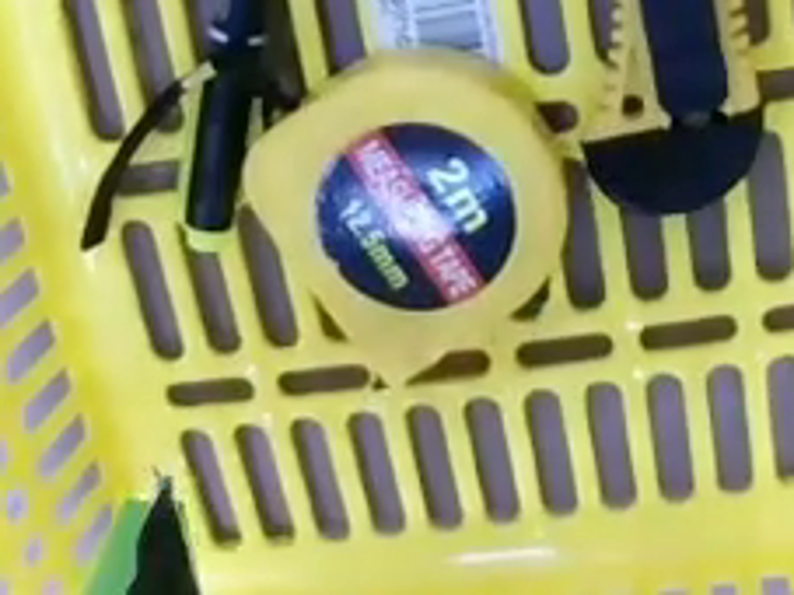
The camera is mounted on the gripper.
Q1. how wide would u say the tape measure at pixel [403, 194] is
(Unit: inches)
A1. 2.2 inches

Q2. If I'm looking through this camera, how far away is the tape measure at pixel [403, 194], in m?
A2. 0.245 meters

